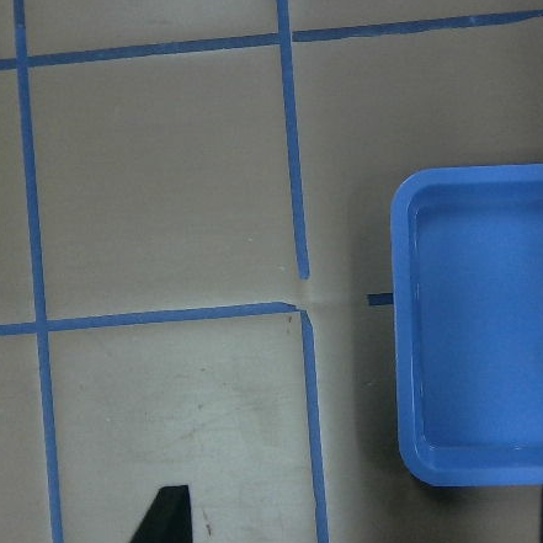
How far off is the blue tray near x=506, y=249 from the fingertips in each gripper direction?
The fingertips need to go 14.6 centimetres to the right, 5.0 centimetres up and 35.4 centimetres forward.
